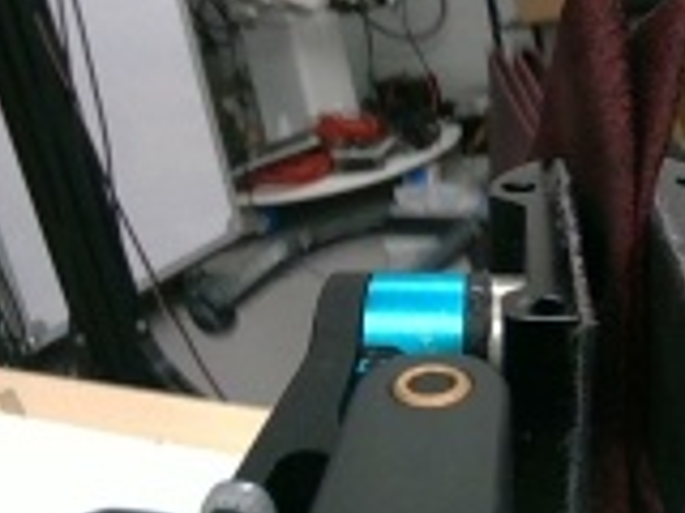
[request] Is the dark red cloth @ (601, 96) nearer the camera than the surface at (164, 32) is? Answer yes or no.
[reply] yes
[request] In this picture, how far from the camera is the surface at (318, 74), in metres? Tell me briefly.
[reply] Along the camera's viewing axis, the surface at (318, 74) is 3.204 m out.
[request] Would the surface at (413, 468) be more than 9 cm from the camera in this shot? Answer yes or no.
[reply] no
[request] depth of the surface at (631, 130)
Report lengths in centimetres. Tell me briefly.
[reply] Looking through the camera, the surface at (631, 130) is about 9.6 cm away.
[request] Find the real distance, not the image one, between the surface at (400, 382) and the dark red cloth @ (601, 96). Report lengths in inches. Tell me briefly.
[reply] The distance from the surface at (400, 382) to the dark red cloth @ (601, 96) is 1.7 in.
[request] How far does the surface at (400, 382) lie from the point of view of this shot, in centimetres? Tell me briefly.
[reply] The camera sees the surface at (400, 382) at a depth of 7.2 cm.
